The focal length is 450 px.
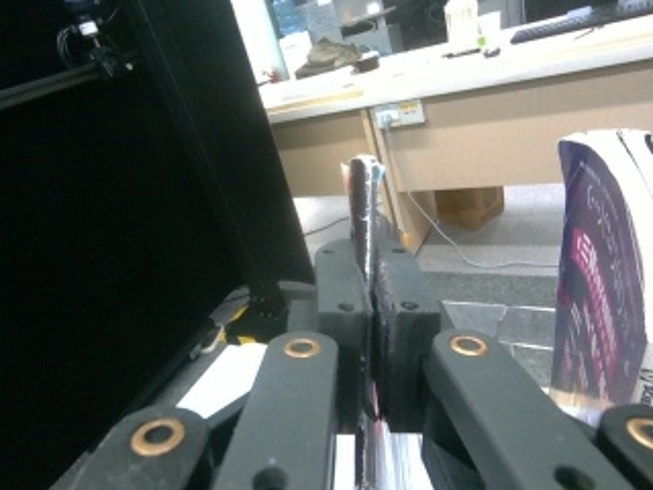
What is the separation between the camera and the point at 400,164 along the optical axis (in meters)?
1.69

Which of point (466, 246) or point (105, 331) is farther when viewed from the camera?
point (466, 246)

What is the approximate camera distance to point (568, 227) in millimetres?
295

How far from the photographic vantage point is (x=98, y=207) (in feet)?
4.30

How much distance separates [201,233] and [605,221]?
1.57 metres

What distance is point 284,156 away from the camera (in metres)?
1.89

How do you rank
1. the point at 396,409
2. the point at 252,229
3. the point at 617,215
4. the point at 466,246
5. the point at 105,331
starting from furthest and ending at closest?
the point at 466,246, the point at 252,229, the point at 105,331, the point at 617,215, the point at 396,409

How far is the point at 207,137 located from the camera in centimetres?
147.9

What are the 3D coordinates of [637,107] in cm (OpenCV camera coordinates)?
(87.4, -38.8, 125.0)

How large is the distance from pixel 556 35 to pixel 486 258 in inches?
32.07

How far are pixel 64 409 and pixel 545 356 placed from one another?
133.7 centimetres

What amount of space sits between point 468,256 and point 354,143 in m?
0.66

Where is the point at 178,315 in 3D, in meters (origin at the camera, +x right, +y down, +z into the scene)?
(-0.539, 0.256, 1.605)

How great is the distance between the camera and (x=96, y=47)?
1.24 m

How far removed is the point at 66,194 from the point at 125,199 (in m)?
0.19

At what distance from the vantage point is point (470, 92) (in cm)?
142.9

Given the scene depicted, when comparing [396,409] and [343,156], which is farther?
[343,156]

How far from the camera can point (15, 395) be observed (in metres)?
1.14

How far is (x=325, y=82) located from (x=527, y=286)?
1106 mm

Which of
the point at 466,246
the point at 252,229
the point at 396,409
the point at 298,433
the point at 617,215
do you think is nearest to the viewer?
the point at 298,433

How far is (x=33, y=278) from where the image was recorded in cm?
116.2

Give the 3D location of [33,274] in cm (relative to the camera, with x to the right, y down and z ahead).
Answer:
(-77.9, 7.8, 116.2)

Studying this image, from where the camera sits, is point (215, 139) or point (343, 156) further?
point (343, 156)
